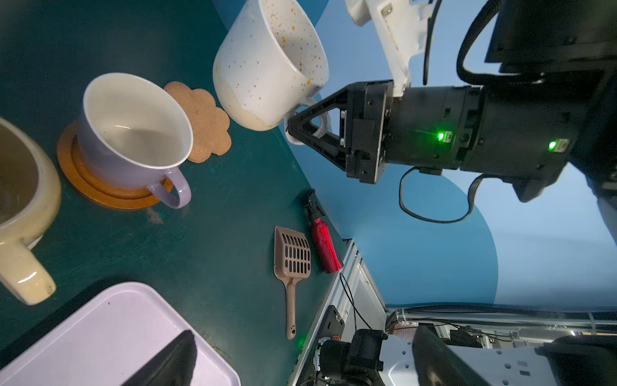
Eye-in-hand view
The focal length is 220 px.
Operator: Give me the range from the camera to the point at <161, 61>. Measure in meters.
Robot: 0.327
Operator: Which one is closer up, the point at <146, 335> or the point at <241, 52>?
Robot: point at <241, 52>
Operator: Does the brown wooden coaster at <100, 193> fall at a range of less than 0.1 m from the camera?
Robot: No.
